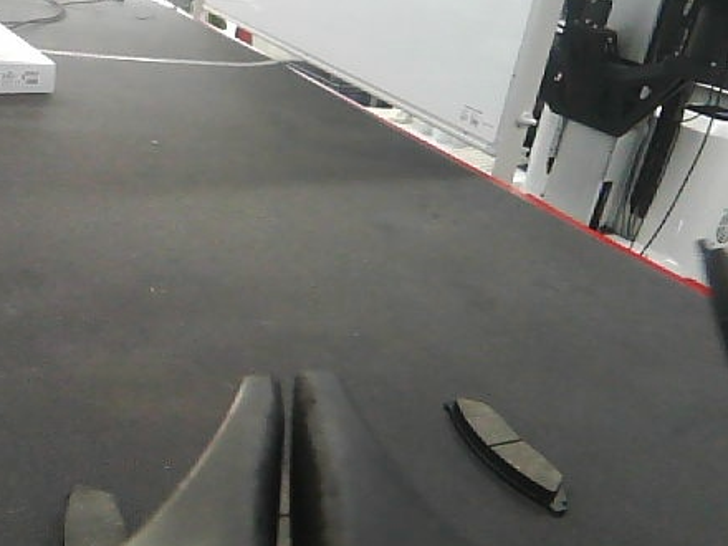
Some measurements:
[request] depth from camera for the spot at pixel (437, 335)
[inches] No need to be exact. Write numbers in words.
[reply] Twenty-nine inches.
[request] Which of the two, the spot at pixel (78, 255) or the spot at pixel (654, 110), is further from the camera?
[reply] The spot at pixel (654, 110).
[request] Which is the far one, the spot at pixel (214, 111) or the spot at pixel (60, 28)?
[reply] The spot at pixel (60, 28).
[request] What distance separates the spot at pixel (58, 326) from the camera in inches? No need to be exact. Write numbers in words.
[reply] Twenty-four inches.
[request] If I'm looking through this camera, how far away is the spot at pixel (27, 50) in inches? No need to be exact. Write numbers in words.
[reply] Forty-six inches.
